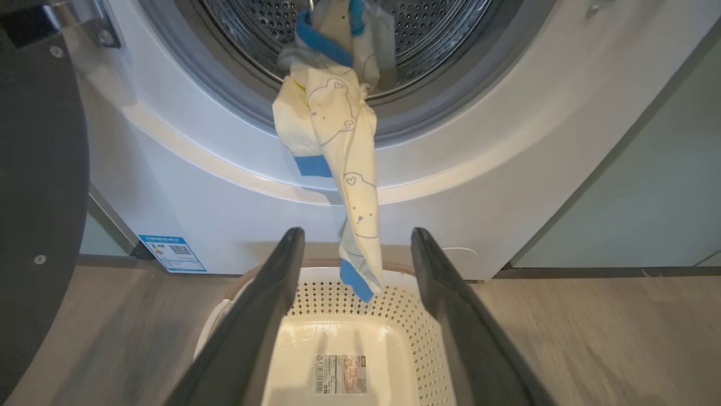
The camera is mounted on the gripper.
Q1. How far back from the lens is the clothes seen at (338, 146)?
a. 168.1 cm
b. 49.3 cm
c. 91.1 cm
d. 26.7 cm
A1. d

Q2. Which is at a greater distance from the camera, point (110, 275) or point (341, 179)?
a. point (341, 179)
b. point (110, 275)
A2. b

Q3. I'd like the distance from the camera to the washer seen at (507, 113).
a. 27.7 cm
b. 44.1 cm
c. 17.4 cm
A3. a

